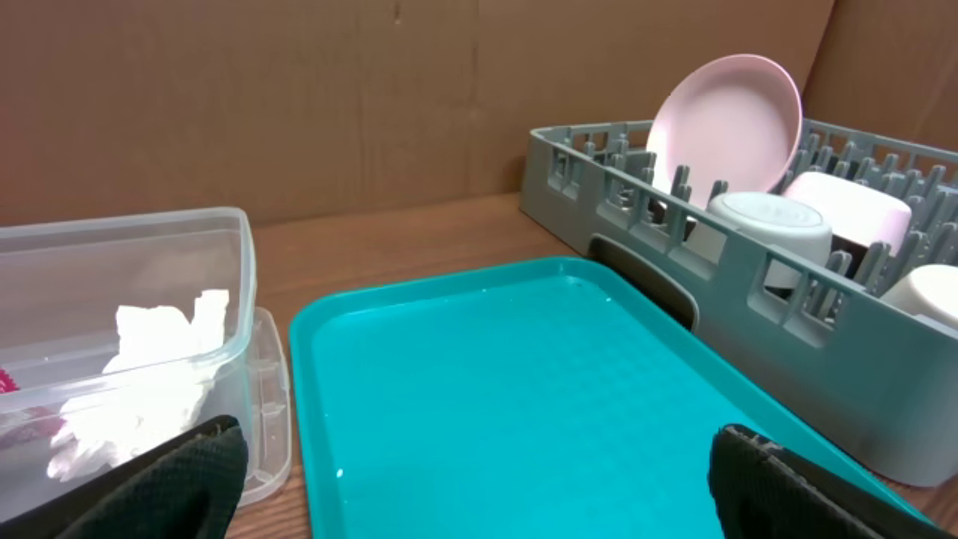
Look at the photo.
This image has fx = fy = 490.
For the fingers to line up with the smaller white dish at x=776, y=219, the hand should shift 25.1 cm to the right.
The smaller white dish at x=776, y=219 sits 41.0 cm from the camera.
